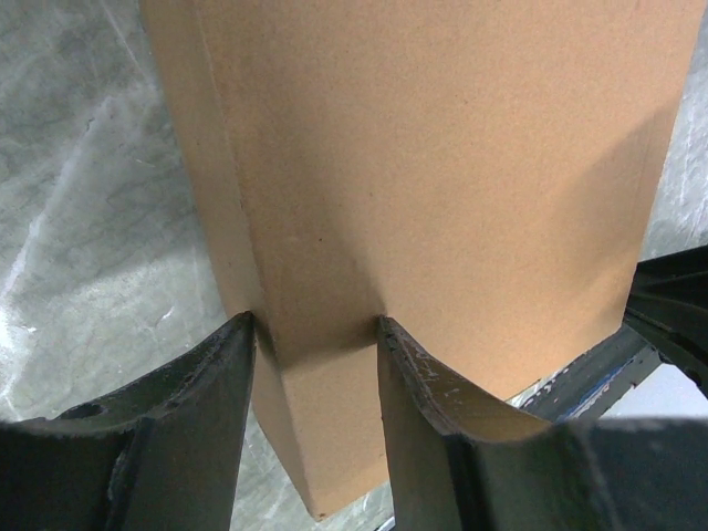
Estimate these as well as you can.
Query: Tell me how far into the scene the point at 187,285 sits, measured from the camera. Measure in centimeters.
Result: about 17.5 centimeters
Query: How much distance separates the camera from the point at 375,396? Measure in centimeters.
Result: about 16.7 centimeters
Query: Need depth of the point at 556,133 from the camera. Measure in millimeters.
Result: about 164 millimeters
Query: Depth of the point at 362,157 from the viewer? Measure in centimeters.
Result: about 12.3 centimeters
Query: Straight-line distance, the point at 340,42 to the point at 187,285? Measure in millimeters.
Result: about 106 millimeters
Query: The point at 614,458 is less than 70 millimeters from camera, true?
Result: yep
